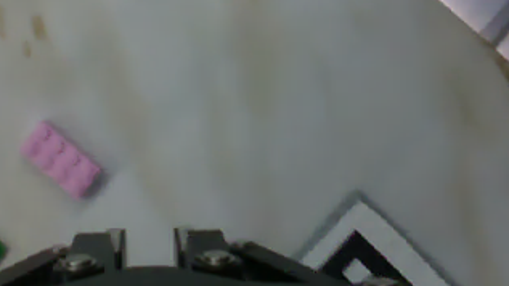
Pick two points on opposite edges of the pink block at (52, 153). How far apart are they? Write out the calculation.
Physical size ≈ 3.2 cm
Edges: (31, 135), (90, 185)
Size in pixels = √((90 - 31)² + (185 - 135)²) = 77 px
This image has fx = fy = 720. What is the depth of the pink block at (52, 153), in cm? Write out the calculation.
Distance from the camera = focal length · physical size / size in pixels = 720 · 3.2 / 77 = 29.9 cm
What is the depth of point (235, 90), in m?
0.309
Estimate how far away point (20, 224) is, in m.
0.306
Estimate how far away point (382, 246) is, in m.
0.300
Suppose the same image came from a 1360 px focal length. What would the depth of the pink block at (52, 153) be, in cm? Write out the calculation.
Distance from the camera = focal length · physical size / size in pixels = 1360 · 3.2 / 77 = 56.5 cm
